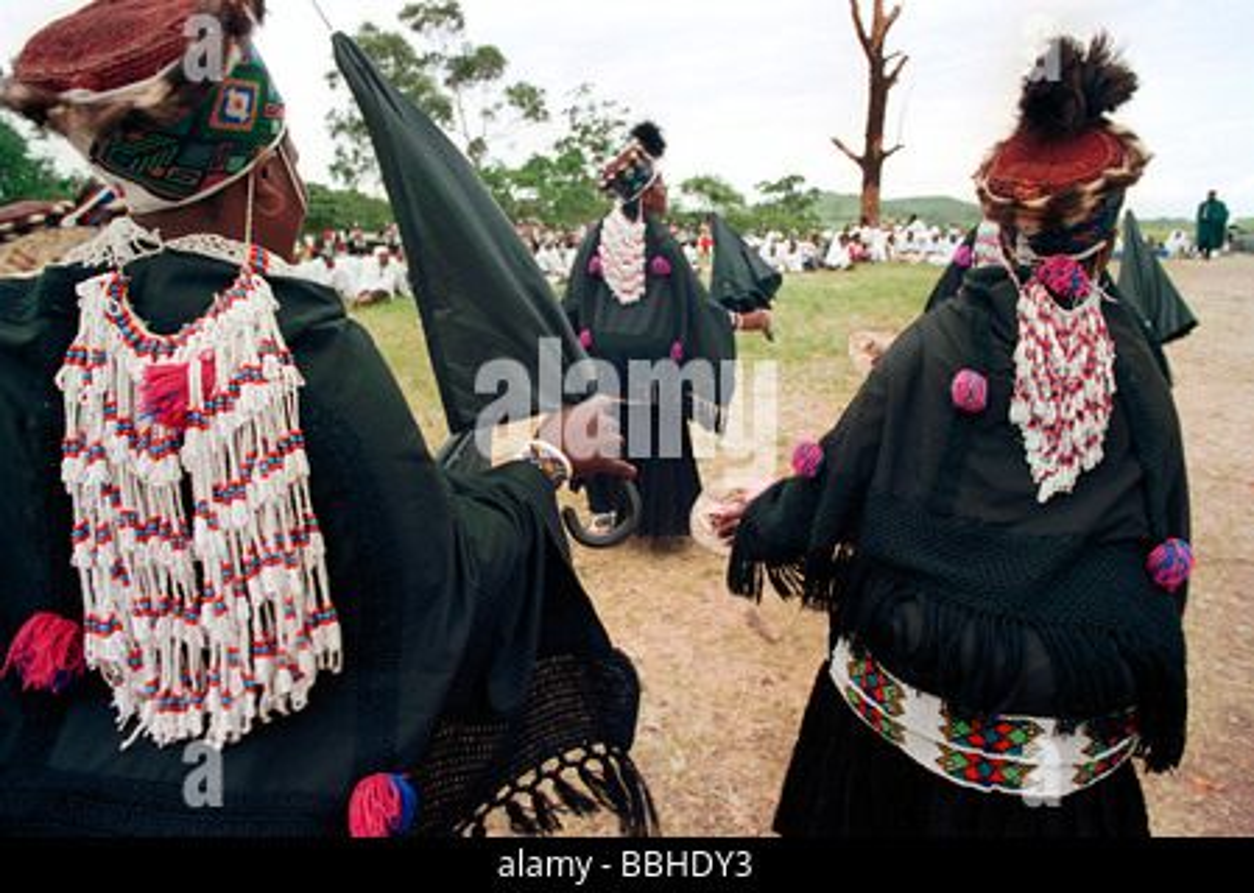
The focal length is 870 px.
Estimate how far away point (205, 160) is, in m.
0.87
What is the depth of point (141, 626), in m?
0.88
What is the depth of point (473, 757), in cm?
105.3
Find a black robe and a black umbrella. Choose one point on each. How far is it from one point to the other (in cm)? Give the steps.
Black robe: at (981, 559), depth ≈ 111.4 cm
Black umbrella: at (467, 280), depth ≈ 110.1 cm
Offset across the image ≈ 74.6 cm
Depth offset = 111.4 - 110.1 = 1.3 cm
Distance = sqrt(offset across the image^2 + depth offset^2) = sqrt(74.6^2 + 1.3^2) = 74.6 cm
